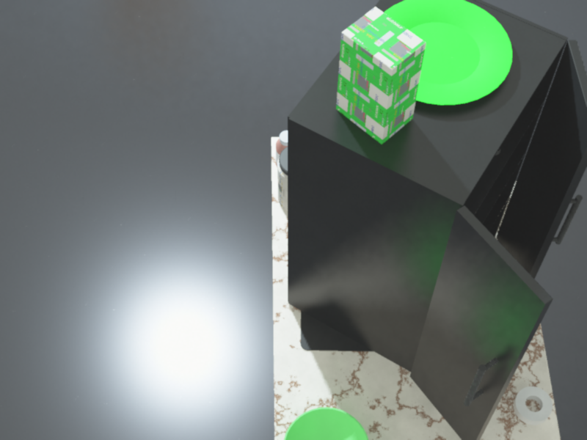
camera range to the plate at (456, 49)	146 cm
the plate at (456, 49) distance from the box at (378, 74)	25 cm
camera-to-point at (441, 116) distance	139 cm
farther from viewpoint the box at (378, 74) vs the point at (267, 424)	the point at (267, 424)
